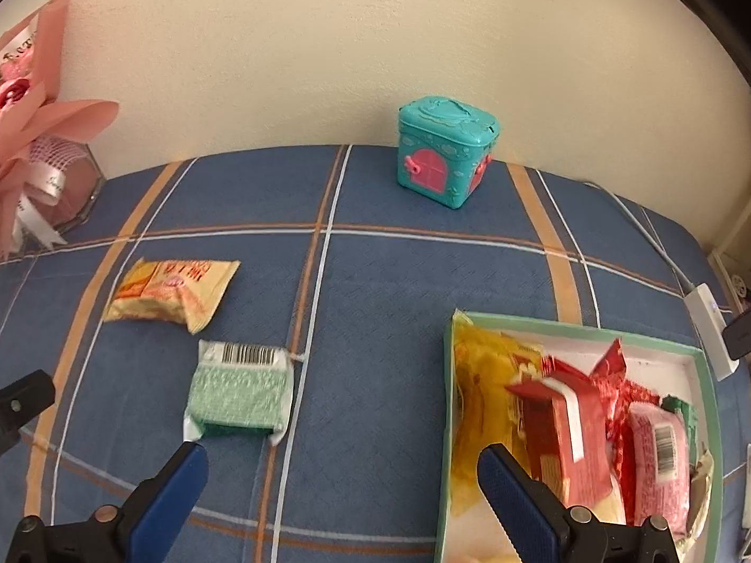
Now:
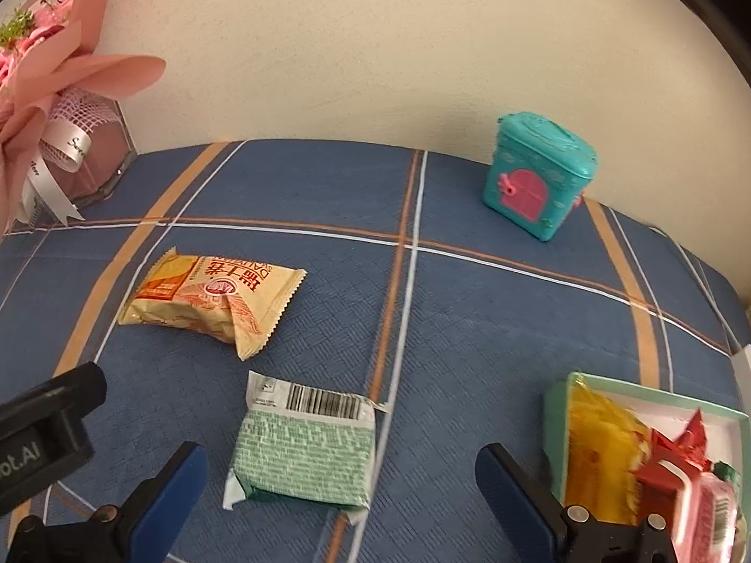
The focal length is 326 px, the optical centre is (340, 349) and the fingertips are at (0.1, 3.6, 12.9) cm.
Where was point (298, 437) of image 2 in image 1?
[231, 381]
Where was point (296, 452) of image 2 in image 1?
[230, 392]
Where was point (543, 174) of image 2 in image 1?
[440, 150]
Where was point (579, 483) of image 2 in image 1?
[472, 406]
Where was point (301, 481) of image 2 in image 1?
[233, 412]
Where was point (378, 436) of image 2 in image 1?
[298, 379]
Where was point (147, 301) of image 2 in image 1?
[123, 300]
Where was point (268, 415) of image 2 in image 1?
[210, 368]
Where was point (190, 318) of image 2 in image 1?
[155, 309]
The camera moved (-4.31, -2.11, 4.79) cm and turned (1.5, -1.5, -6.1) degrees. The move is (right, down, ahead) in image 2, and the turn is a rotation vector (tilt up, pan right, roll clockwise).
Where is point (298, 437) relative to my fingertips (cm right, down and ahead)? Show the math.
Match in image 1: (231, 381)
Lens distortion: too large to triangulate
Depth ≈ 13.6 cm
Right of the camera = (x - centre x) · depth / focal length = (298 - 340) · 13.6 / 326 = -1.8 cm
Down from the camera = (y - centre y) · depth / focal length = (437 - 349) · 13.6 / 326 = 3.7 cm
Offset = (right, down, depth) - fingertips = (-1.8, 3.7, 13.6) - (0.1, 3.6, 12.9) = (-1.9, 0.1, 0.7) cm
Between the fingers? maybe
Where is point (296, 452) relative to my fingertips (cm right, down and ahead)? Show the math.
Match in image 1: (230, 392)
Lens distortion: small
With the camera's turn undone = (230, 392) rotated by (-1.5, 1.5, 6.1) degrees = (235, 389)
Disparity in y = 389 - 452 = -63 px
Pixels from centre = 389 - 349 = 40 px
Depth = (focal length · move down - pixels from centre · move ahead) / disparity = (326 · (-2.11) - 40 · 4.79) / (-63) = (-687.86 - 191.6) / (-63) = -879.46 / (-63) = 14.0 cm
Right of the camera ≈ -1.9 cm
Down from the camera ≈ 4.7 cm
Offset = (right, down, depth) - fingertips = (-1.9, 4.7, 14.0) - (0.1, 3.6, 12.9) = (-2.0, 1.1, 1.1) cm
Between the fingers? maybe
